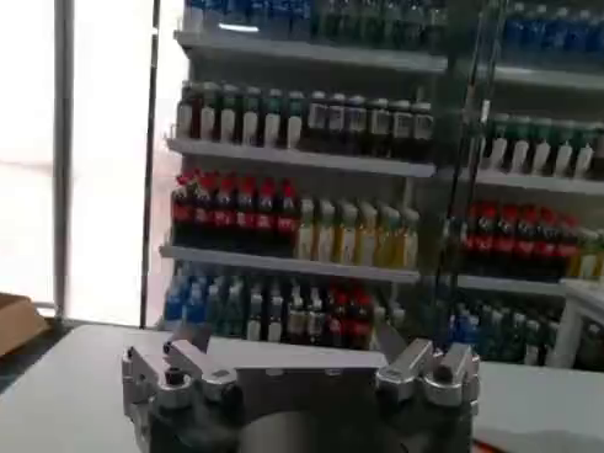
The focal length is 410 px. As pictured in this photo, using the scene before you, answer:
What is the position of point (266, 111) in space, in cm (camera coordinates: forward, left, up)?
(137.0, 12.3, 38.8)

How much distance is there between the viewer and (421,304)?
4.673 feet

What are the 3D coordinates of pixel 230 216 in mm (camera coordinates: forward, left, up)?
(1366, 244, 35)

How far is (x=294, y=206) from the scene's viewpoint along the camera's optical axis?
1396mm

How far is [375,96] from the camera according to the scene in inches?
65.74

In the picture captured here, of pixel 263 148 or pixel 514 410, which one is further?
pixel 263 148

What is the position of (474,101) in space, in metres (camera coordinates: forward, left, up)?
(1.252, -0.511, 0.373)

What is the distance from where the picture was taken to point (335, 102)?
138.0 centimetres

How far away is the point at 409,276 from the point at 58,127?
171.5 cm

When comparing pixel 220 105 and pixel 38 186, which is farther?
pixel 38 186

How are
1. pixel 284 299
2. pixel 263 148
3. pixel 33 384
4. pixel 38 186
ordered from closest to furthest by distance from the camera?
1. pixel 33 384
2. pixel 263 148
3. pixel 284 299
4. pixel 38 186

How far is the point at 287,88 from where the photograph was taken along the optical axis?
1639 mm

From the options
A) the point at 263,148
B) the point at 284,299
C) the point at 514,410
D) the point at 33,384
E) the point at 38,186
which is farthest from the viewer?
the point at 38,186

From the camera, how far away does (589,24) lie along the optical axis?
4.710 ft

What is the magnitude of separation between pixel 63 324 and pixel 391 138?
1.843 meters

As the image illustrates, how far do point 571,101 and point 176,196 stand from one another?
1.571 m

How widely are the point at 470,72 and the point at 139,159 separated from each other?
1.460m

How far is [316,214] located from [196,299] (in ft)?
1.690

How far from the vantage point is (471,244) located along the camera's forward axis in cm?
144.4

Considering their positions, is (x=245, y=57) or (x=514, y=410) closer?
(x=514, y=410)

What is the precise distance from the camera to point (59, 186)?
1.898m

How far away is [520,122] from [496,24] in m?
0.365

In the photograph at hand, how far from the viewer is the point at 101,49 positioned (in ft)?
6.007
